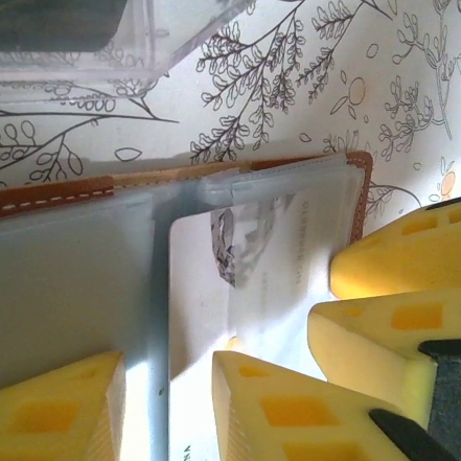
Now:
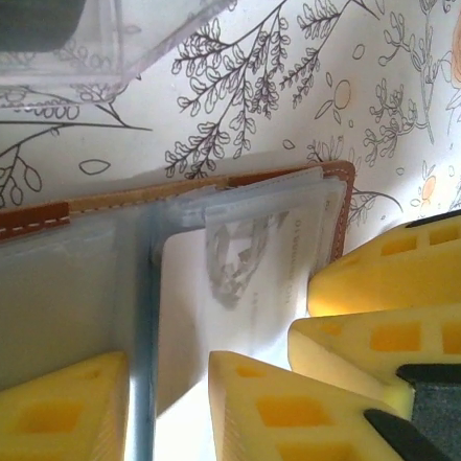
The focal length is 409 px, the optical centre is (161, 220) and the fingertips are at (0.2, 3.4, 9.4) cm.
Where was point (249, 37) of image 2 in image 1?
[266, 38]
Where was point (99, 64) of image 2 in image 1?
[133, 63]
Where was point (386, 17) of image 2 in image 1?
[399, 17]
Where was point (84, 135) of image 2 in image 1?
[119, 126]
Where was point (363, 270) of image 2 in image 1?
[384, 248]
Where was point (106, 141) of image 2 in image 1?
[138, 132]
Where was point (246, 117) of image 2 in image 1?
[264, 112]
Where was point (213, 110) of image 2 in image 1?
[234, 105]
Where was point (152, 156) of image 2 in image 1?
[178, 146]
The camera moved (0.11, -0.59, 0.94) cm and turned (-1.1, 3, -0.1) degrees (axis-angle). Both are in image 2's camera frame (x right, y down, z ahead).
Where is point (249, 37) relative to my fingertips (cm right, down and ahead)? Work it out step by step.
Same point in image 1: (266, 38)
Lens distortion: small
Corrected for the turn = (266, 38) rotated by (1.1, -3, 0.1) degrees = (245, 31)
Shift in y = 31 - 37 = -6 px, too small to triangulate
Depth ≈ 9.5 cm
Right of the camera = (x - centre x) × depth / focal length = (249 - 161) × 9.5 / 409 = 2.0 cm
Down from the camera = (y - centre y) × depth / focal length = (37 - 220) × 9.5 / 409 = -4.3 cm
Offset = (right, down, depth) - fingertips = (2.0, -4.3, 9.5) - (0.2, 3.4, 9.4) = (1.8, -7.7, 0.1) cm
Is that point where the fingertips would close? no
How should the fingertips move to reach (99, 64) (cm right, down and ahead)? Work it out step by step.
Same point in image 1: (133, 63)
Lens distortion: small
Corrected for the turn = (133, 63) rotated by (1.1, -3, 0.1) degrees = (111, 53)
Shift in x = 111 - 99 = 12 px
Pixels from centre = 111 - 161 = -50 px
Depth = (focal length × move right - pixels from centre × move ahead) / shift = (409 × 0.11 - (-50) × 0.94) / 12 = (44.99 - (-47)) / 12 = 91.99 / 12 = 7.7 cm
Right of the camera = (x - centre x) × depth / focal length = (99 - 161) × 7.7 / 409 = -1.2 cm
Down from the camera = (y - centre y) × depth / focal length = (64 - 220) × 7.7 / 409 = -2.9 cm
Offset = (right, down, depth) - fingertips = (-1.2, -2.9, 7.7) - (0.2, 3.4, 9.4) = (-1.4, -6.3, -1.7) cm
Is that point where the fingertips would close? no
